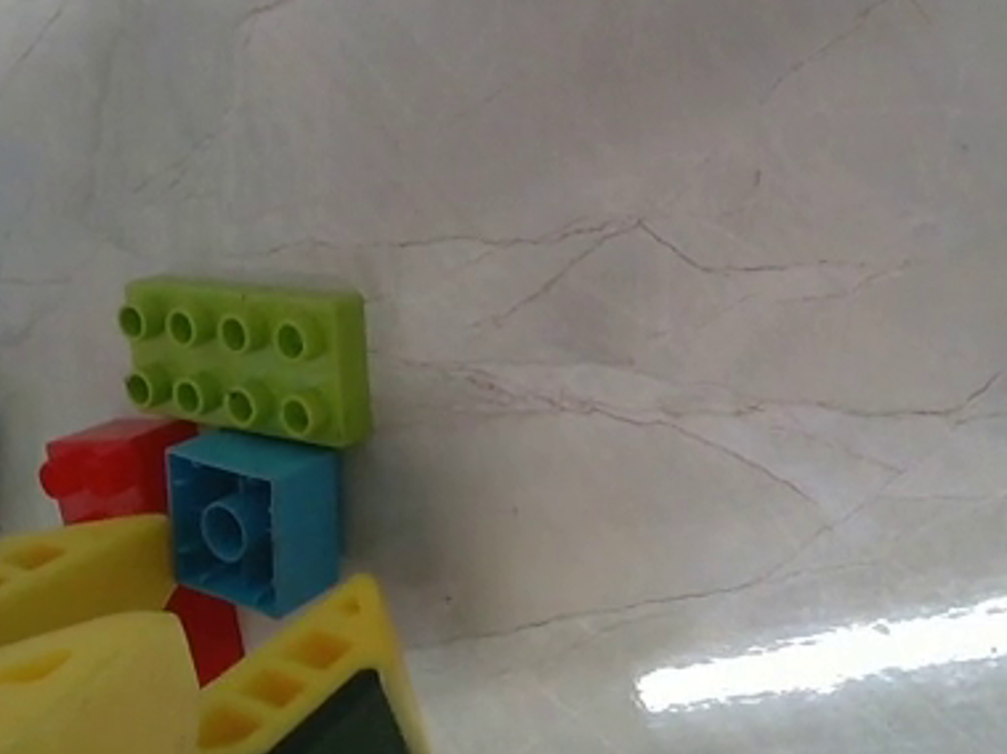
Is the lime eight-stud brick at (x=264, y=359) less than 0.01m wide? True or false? False.
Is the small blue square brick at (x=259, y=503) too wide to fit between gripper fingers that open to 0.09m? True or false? False.
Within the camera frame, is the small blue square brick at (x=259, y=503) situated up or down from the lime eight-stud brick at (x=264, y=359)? Down.
